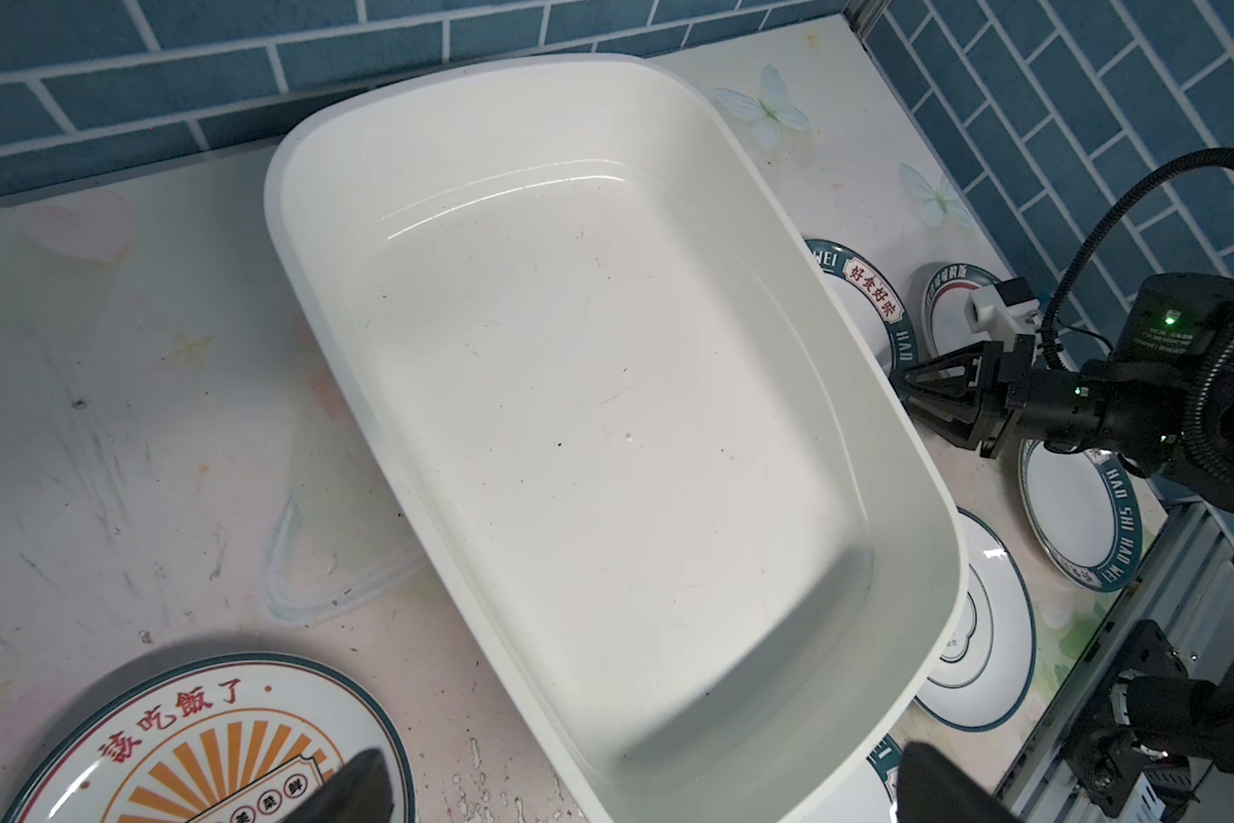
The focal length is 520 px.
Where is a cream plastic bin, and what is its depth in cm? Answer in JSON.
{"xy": [668, 486], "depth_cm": 39.8}
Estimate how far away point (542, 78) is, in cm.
35.6
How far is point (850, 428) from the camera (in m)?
0.407
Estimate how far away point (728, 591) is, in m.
0.395
